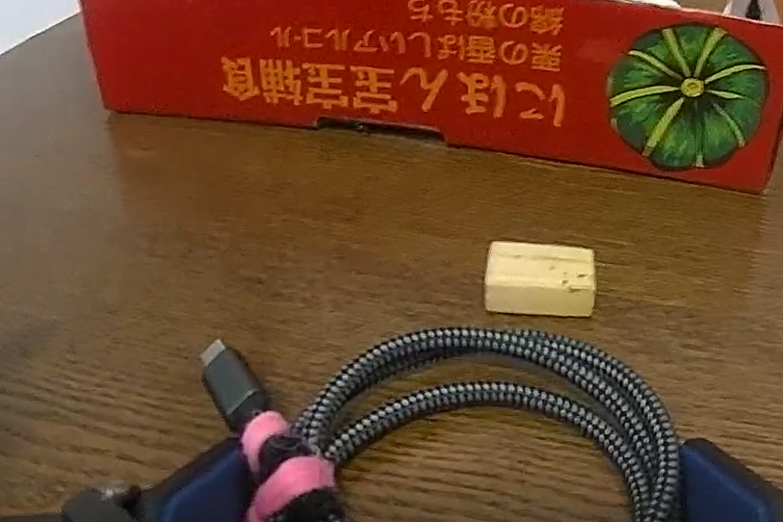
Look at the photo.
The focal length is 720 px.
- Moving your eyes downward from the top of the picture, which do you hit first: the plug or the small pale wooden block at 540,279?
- The small pale wooden block
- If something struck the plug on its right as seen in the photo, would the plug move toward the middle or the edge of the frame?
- The edge
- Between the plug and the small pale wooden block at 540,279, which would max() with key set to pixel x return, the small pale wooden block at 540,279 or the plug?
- The small pale wooden block
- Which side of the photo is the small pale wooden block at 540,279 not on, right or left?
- Left
